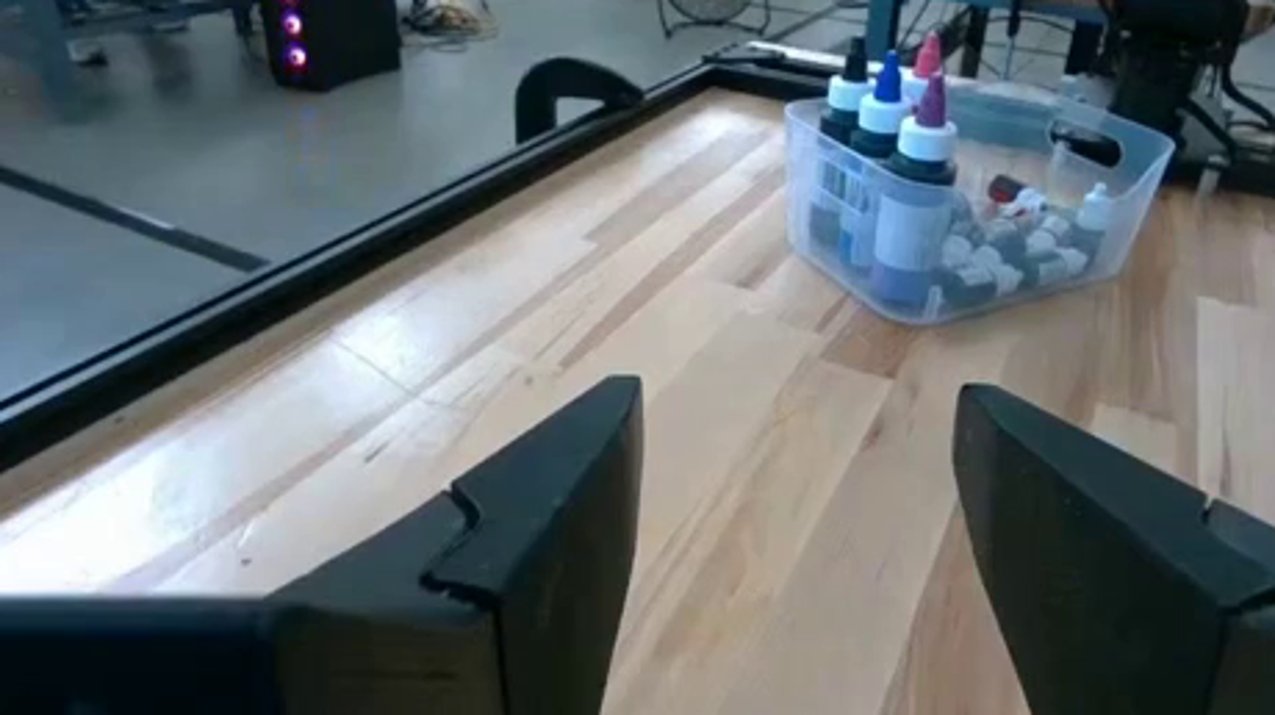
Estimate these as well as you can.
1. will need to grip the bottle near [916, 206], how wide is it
33 millimeters
